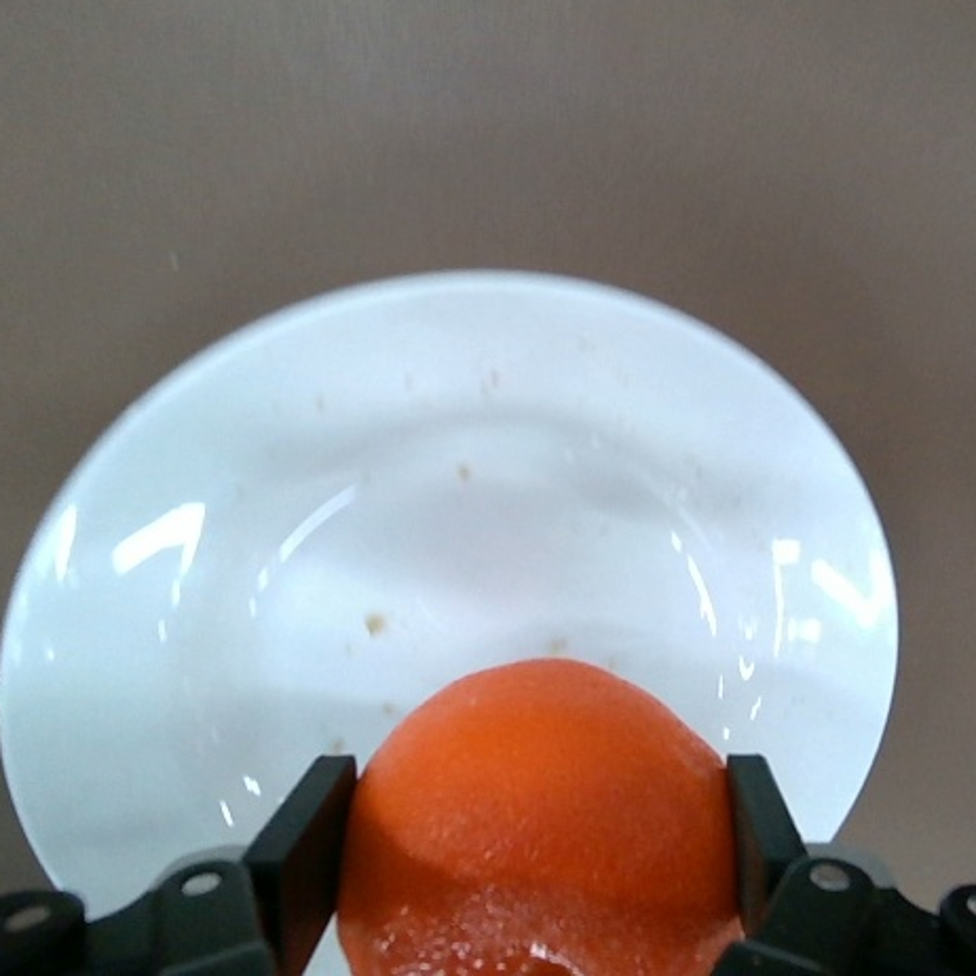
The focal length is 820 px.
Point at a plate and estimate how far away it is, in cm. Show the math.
Pixel: (419, 480)
Edges: (6, 620), (881, 531)
Size in the image = √((881 − 6)² + (620 − 531)²) = 880 px
Actual size ≈ 21.2 cm
Distance from the camera = focal length × actual size / size in the image = 820 × 21.2 / 880 = 19.8 cm
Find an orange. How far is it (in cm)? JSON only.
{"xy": [539, 829], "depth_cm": 12.7}
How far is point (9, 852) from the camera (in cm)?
23.3
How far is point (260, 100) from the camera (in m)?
0.191
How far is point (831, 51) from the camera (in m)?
0.215
